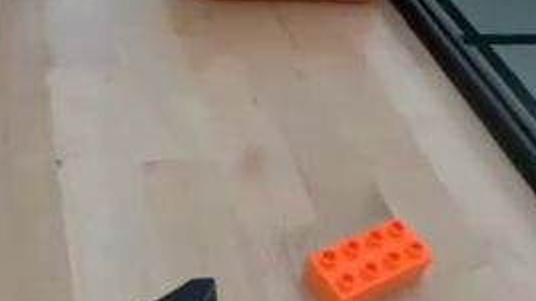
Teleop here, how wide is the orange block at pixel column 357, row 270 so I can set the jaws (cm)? roughly 3.3 centimeters
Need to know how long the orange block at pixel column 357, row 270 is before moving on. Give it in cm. roughly 6.4 centimeters
